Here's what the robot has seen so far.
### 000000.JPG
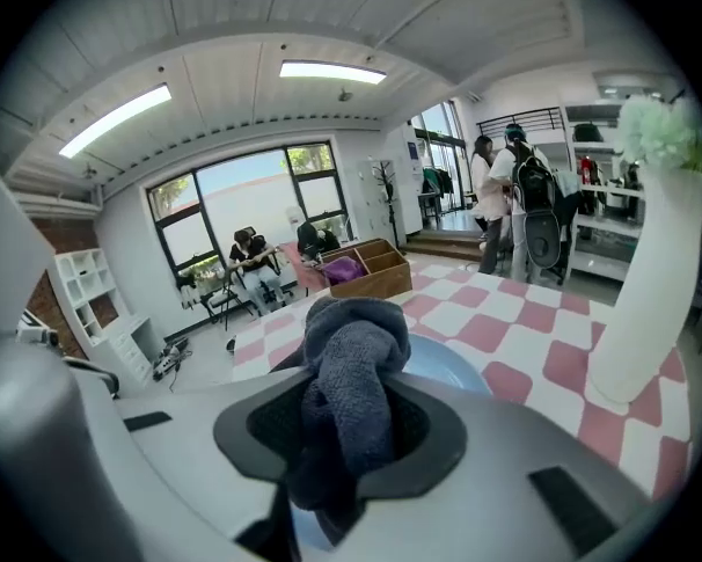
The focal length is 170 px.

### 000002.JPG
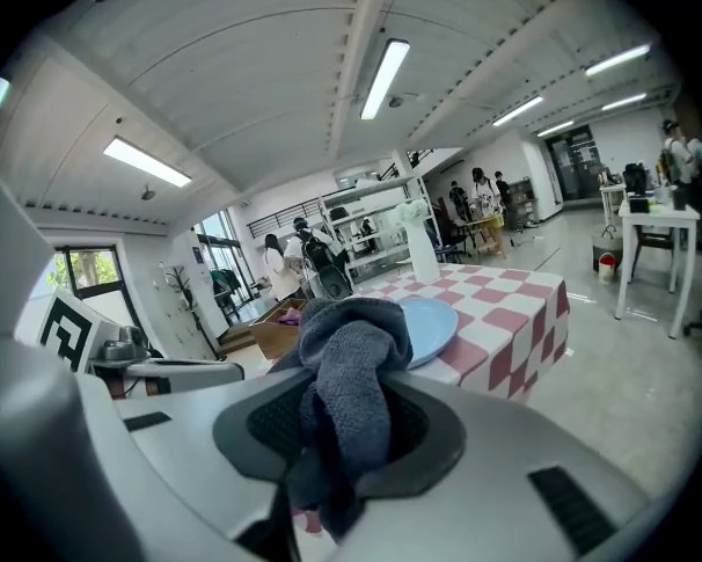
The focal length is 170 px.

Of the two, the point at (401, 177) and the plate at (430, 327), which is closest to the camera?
plate at (430, 327)

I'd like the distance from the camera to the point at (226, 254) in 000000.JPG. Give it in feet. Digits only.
8.8

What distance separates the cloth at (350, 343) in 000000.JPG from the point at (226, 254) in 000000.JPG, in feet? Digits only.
11.3

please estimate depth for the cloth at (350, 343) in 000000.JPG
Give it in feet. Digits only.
0.3

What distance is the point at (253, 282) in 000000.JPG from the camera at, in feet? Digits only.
6.8

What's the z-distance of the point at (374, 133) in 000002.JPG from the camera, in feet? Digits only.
8.9

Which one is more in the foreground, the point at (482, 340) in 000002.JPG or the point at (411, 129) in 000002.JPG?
point at (482, 340) in 000002.JPG

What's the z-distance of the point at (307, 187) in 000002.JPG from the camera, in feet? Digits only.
23.3

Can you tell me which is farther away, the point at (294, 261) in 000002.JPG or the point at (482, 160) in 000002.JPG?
point at (482, 160) in 000002.JPG

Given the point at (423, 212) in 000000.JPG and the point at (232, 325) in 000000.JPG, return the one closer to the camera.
point at (232, 325) in 000000.JPG

